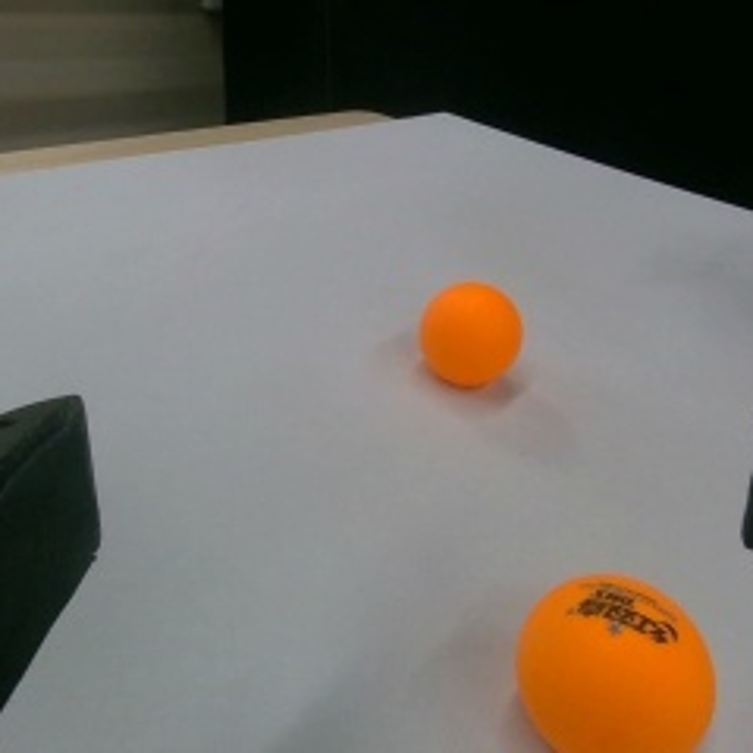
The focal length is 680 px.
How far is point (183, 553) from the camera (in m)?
0.181
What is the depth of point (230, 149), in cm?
47.9
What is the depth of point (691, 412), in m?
0.274
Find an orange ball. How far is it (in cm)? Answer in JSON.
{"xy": [616, 679], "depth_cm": 12.9}
